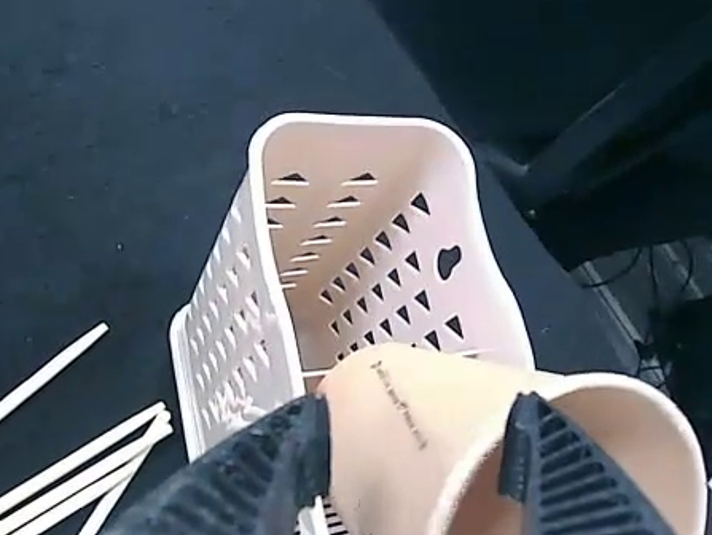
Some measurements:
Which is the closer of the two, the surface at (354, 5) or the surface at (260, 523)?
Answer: surface at (260, 523)
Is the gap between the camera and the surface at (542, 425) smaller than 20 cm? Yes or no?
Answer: Yes
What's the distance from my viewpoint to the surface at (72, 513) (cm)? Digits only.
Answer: 29.6
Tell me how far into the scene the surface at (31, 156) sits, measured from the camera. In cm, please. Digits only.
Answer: 34.3
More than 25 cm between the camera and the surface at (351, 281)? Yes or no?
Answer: Yes
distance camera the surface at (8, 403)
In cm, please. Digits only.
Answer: 30.3
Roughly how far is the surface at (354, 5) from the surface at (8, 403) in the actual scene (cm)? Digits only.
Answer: 30.2
